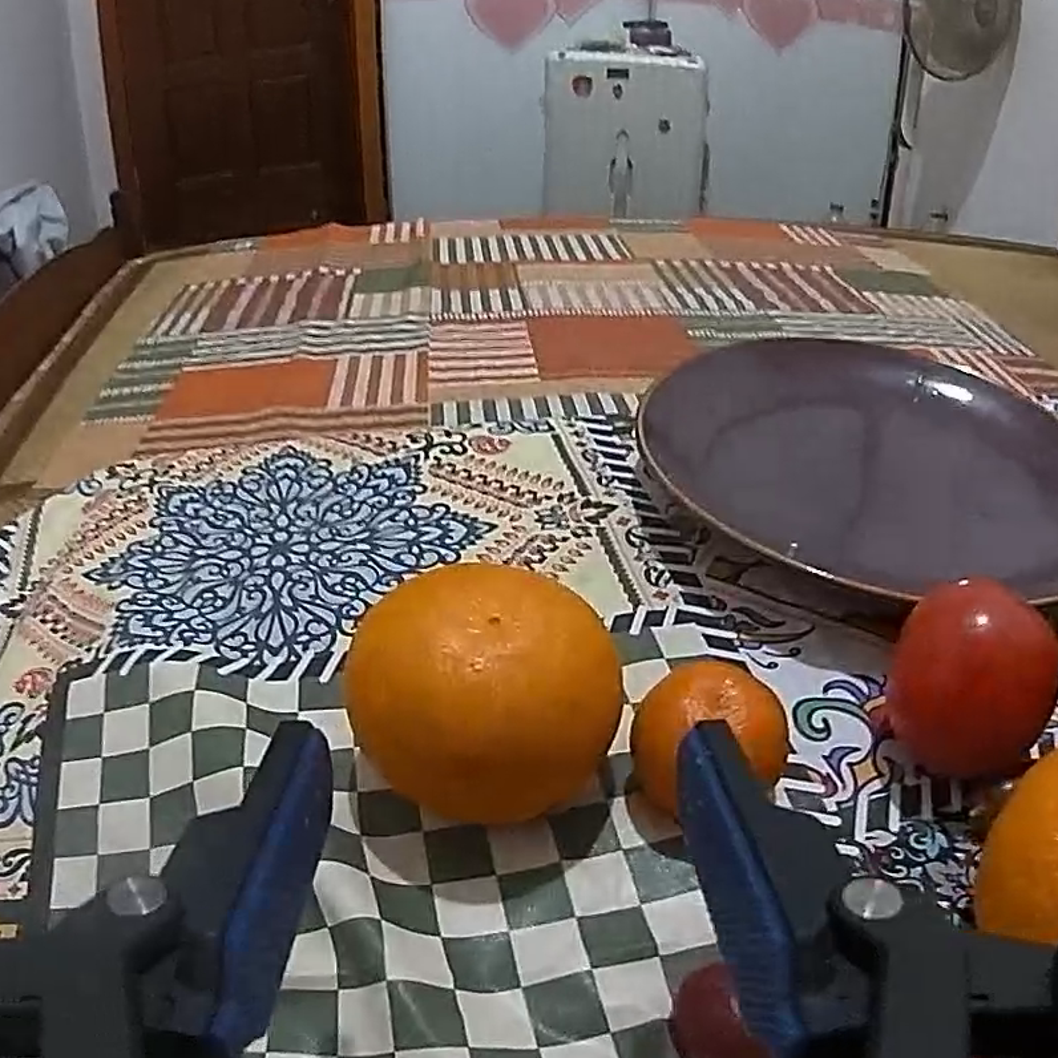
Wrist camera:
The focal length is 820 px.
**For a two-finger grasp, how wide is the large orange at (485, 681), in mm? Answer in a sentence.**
In reality, the large orange at (485, 681) is 60 mm wide.

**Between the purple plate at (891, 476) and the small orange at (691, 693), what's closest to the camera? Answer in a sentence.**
Between the purple plate at (891, 476) and the small orange at (691, 693), the one more in the foreground is the small orange.

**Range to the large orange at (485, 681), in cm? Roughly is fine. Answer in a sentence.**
The depth of the large orange at (485, 681) is 16 cm.

